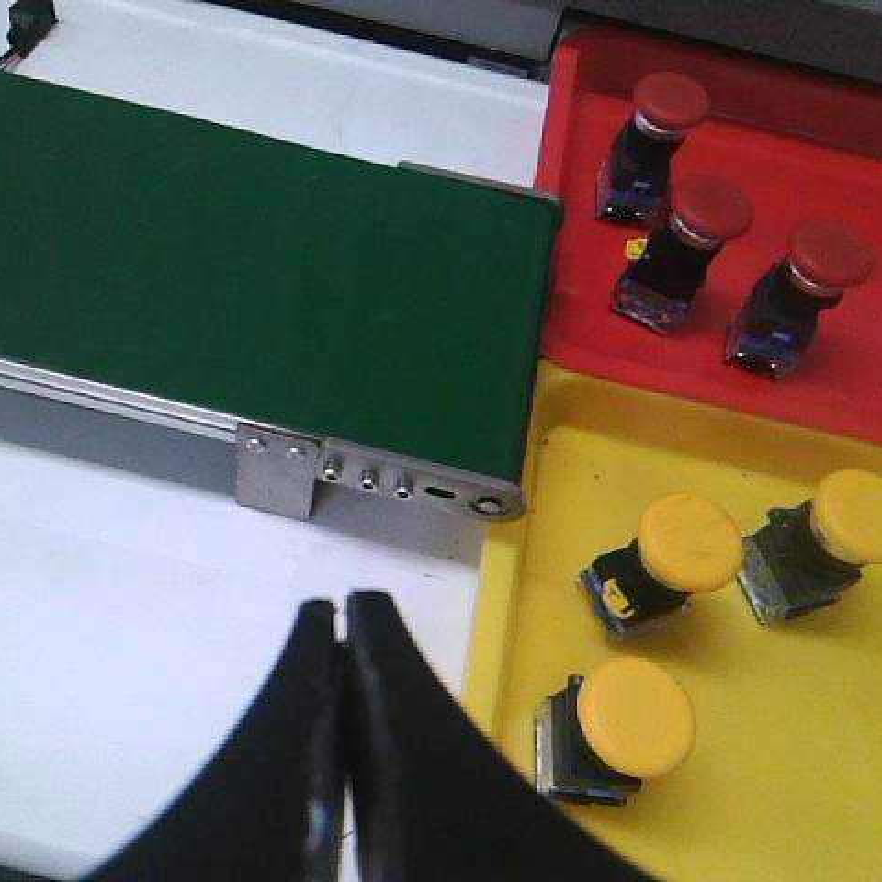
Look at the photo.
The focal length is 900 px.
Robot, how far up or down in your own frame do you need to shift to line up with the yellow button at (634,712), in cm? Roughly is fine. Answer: down 12 cm
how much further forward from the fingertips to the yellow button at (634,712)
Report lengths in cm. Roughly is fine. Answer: approximately 14 cm
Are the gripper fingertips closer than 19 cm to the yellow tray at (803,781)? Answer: no
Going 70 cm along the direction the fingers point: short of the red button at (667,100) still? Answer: no
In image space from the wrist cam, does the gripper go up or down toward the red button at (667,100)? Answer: up
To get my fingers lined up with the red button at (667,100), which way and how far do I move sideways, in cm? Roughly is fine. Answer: right 16 cm
